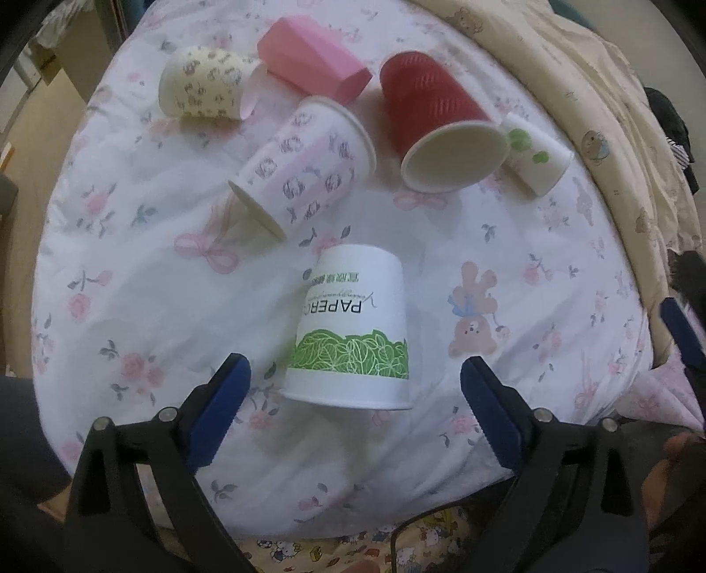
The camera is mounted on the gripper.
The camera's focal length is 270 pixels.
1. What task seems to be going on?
Picking up or stacking cups
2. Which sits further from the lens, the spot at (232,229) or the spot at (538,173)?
the spot at (538,173)
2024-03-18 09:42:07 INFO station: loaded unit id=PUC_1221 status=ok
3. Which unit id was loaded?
PUC_1221
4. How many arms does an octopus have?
Eight
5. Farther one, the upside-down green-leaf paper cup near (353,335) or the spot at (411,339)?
the spot at (411,339)
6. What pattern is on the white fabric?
It has small pink flowers with leaves, plus bows and a bunny.
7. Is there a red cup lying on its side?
Yes, there is.
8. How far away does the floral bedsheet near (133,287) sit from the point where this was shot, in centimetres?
13.7 centimetres
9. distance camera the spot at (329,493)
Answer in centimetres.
13.7 centimetres
